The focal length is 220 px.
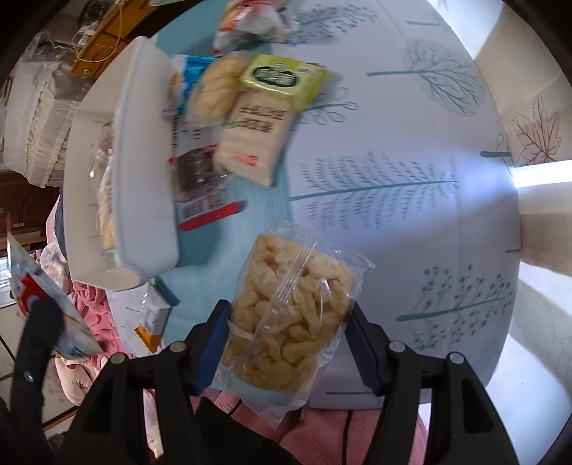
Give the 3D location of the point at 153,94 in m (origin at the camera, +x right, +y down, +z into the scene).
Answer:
(-0.146, -0.167, 0.164)

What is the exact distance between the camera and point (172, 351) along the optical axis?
68 millimetres

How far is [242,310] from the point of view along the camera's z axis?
4.11 inches

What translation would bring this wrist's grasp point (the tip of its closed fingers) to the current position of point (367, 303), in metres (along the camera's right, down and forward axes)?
(0.067, 0.012, 0.044)

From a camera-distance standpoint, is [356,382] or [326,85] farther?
[356,382]

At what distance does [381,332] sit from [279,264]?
0.195 feet

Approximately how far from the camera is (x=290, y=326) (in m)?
0.098

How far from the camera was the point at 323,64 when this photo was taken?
151 millimetres

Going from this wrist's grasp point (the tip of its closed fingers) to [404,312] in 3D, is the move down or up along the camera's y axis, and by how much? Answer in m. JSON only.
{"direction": "down", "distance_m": 0.021}

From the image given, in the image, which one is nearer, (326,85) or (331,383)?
(326,85)

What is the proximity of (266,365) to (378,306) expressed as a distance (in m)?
0.115

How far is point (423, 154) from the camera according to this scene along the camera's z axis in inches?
5.49

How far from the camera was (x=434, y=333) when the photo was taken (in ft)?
0.508

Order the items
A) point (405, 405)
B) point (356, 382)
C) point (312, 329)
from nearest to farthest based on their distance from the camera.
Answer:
point (405, 405) → point (312, 329) → point (356, 382)

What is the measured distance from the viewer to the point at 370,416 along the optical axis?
0.586 ft

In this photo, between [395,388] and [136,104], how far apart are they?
277 millimetres

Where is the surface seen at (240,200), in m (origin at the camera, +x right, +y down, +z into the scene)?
(-0.043, -0.043, 0.197)

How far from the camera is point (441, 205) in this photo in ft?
0.464

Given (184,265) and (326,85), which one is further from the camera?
(184,265)

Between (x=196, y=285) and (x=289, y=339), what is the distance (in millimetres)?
169

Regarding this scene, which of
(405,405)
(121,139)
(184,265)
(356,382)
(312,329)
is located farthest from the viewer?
(184,265)

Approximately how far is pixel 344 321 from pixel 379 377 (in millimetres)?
39

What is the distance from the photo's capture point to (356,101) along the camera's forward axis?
14.9cm

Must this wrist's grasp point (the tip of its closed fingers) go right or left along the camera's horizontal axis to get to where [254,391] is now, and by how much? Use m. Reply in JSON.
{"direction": "left", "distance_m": 0.018}

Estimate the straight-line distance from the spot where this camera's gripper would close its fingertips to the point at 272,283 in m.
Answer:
0.031

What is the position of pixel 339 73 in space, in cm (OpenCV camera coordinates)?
(4.8, -15.7, 14.8)

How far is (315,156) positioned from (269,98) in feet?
0.221
